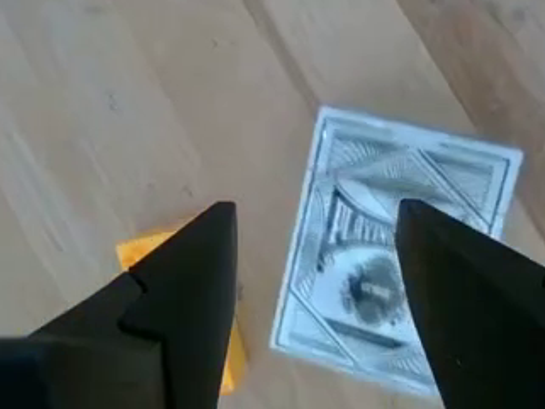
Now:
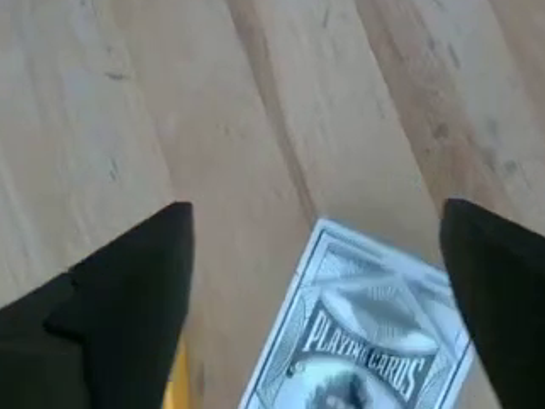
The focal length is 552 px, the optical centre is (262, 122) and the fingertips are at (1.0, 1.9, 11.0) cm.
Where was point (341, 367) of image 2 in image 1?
[369, 252]
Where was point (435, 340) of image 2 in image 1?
[462, 207]
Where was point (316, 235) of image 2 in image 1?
[320, 125]
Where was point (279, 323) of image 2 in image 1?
[300, 219]
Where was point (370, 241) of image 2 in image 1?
[377, 121]
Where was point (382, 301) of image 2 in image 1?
[400, 178]
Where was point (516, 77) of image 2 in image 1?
out of view
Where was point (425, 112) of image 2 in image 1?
out of view
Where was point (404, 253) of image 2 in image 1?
[415, 126]
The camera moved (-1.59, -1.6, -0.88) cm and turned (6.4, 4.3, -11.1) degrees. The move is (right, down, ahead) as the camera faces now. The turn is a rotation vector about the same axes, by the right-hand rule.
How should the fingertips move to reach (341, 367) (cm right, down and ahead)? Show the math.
Match in image 1: (369, 252)
Lens distortion: small
Corrected for the turn = (369, 252) rotated by (-6.4, -4.3, 11.1) degrees = (296, 332)
Parallax in x = 296 − 341 = -45 px
Pixels from centre = 296 − 262 = 34 px
Depth = (focal length × move right − pixels from centre × move ahead) / parallax = (552 × (-1.59) − 34 × (-0.88)) / (-45) = (-877.68 − (-29.92)) / (-45) = -847.76 / (-45) = 18.8 cm
Right of the camera = (x − centre x) × depth / focal length = (341 − 262) × 18.8 / 552 = 2.7 cm
Down from the camera = (y − centre y) × depth / focal length = (367 − 122) × 18.8 / 552 = 8.3 cm
Offset = (right, down, depth) − fingertips = (2.7, 8.3, 18.8) − (1.0, 1.9, 11.0) = (1.7, 6.4, 7.8) cm
If I closed now, would that point be between the fingertips? no
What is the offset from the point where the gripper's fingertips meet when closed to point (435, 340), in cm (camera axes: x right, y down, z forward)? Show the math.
Match in image 1: (462, 207)
Lens distortion: small
Corrected for the turn = (462, 207) rotated by (-6.4, -4.3, 11.1) degrees = (395, 302)
Parallax in x = 395 − 435 = -40 px
Pixels from centre = 395 − 262 = 133 px
Depth = (focal length × move right − pixels from centre × move ahead) / parallax = (552 × (-1.59) − 133 × (-0.88)) / (-40) = (-877.68 − (-117.04)) / (-40) = -760.64 / (-40) = 19.0 cm
Right of the camera = (x − centre x) × depth / focal length = (435 − 262) × 19.0 / 552 = 6.0 cm
Down from the camera = (y − centre y) × depth / focal length = (340 − 122) × 19.0 / 552 = 7.5 cm
Offset = (right, down, depth) − fingertips = (6.0, 7.5, 19.0) − (1.0, 1.9, 11.0) = (5.0, 5.6, 8.0) cm
If I closed now, would that point be between the fingertips? no
